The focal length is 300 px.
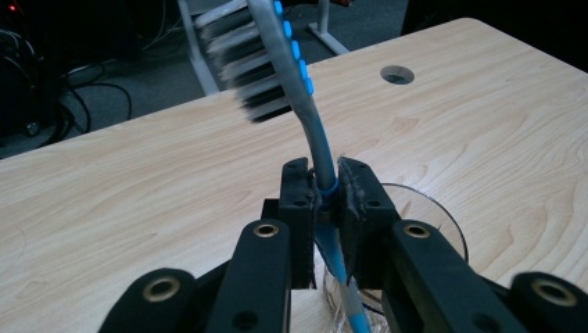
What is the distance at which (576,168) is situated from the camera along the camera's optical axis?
33.5cm

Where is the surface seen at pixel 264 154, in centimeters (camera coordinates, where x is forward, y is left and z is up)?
(34.6, 3.4, 1.4)

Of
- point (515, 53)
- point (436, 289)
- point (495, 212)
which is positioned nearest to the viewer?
point (436, 289)

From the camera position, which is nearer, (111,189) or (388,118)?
(111,189)

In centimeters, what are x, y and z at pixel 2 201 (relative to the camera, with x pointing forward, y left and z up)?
(30.2, 29.5, -3.5)

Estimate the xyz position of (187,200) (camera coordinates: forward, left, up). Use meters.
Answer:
(0.306, 0.108, -0.034)

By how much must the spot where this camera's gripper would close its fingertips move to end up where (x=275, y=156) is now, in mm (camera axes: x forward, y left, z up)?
(231, 31, 20)

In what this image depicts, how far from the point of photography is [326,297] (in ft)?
0.806

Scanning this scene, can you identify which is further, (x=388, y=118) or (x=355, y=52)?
(x=355, y=52)

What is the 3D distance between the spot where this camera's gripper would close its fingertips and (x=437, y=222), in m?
0.114

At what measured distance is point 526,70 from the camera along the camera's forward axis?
0.458 m

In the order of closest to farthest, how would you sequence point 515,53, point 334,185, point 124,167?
point 334,185 → point 124,167 → point 515,53

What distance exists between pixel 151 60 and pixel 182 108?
1.506 meters

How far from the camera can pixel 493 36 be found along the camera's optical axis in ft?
1.713

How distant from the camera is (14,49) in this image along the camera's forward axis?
1.204m

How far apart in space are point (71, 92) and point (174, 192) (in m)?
1.552

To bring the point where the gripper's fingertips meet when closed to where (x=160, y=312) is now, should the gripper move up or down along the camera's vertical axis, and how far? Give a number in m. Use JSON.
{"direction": "down", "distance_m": 0.018}

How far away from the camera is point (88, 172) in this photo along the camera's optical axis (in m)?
0.327

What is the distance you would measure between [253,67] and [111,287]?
10.09 inches

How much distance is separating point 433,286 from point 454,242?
0.143 meters

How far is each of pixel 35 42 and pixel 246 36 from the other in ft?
5.805

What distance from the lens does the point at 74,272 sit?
258mm

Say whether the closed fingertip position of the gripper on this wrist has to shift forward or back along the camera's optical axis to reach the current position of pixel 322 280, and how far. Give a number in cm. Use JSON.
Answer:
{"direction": "forward", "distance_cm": 14.1}

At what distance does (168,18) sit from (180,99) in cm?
56.2

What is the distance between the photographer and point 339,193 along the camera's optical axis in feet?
0.324

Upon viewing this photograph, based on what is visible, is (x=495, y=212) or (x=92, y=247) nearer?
(x=92, y=247)

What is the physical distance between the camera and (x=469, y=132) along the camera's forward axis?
370 millimetres
